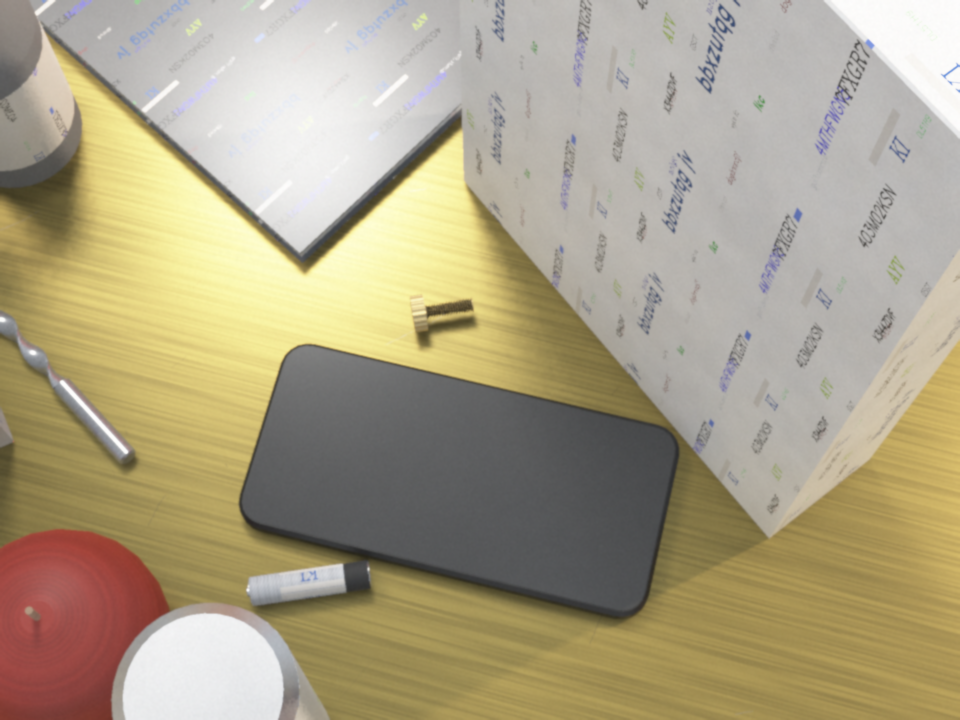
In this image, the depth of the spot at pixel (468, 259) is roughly 654 mm.
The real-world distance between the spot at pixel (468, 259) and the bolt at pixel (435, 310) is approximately 30 mm.
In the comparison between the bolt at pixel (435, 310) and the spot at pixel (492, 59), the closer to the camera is the spot at pixel (492, 59).
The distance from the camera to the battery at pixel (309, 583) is 598 mm.
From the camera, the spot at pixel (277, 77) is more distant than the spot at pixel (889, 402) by 154 mm.
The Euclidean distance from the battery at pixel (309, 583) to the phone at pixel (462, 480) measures 68 mm.
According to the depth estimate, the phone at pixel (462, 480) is 613 mm from the camera.
